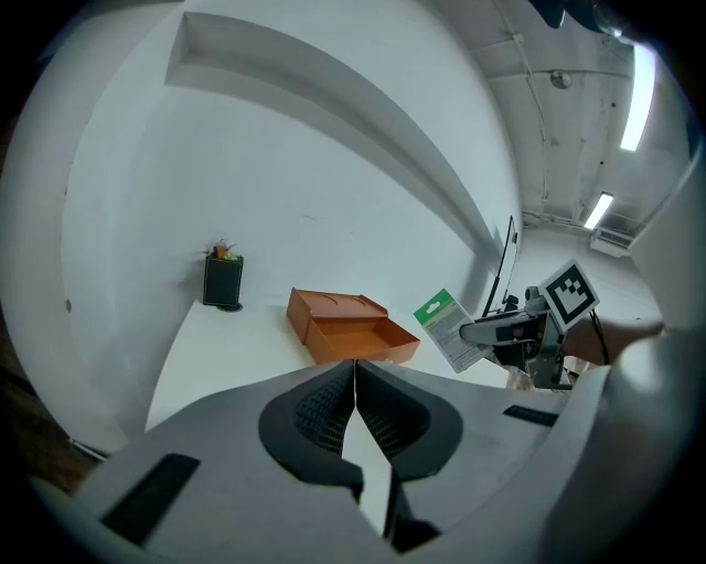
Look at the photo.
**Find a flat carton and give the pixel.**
(448, 329)

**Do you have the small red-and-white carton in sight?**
No

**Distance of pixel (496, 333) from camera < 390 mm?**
Yes

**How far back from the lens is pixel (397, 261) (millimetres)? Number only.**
891

